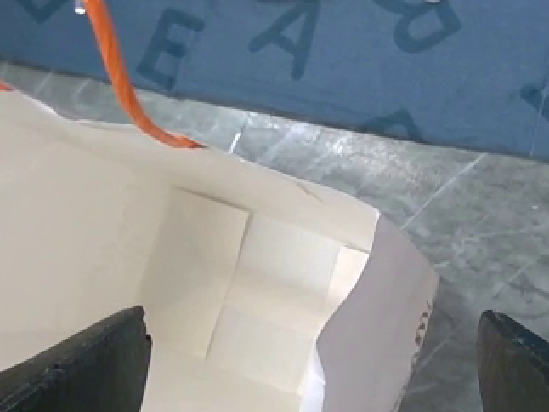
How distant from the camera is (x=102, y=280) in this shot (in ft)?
1.483

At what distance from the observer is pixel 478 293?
42.9 centimetres

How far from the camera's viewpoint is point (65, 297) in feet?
1.359

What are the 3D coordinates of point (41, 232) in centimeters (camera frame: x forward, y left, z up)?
(37.6, 12.7, -1.5)

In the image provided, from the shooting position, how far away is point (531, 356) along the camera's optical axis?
0.108m

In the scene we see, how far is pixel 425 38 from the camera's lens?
46.1 centimetres

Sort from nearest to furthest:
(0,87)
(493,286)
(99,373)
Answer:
(99,373)
(0,87)
(493,286)

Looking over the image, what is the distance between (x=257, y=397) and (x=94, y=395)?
1.144ft

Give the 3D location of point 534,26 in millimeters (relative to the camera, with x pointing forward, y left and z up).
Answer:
(439, -174, 120)

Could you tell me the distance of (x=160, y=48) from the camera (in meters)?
0.525

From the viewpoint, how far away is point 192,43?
0.516 metres

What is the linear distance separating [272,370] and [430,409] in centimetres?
11.3

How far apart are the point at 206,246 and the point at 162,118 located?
105 mm

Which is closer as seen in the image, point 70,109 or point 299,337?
point 299,337

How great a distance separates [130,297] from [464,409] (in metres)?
0.250

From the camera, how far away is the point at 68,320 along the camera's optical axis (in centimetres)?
42.5

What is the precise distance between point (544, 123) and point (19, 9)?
16.43 inches

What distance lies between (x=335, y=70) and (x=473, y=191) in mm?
130

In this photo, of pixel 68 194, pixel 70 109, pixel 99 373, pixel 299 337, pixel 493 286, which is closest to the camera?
pixel 99 373

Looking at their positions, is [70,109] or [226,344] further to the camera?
[70,109]

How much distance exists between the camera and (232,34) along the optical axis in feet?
1.664

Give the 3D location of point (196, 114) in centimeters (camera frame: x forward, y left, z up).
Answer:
(51.2, 5.8, 6.7)

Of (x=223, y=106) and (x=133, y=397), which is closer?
(x=133, y=397)
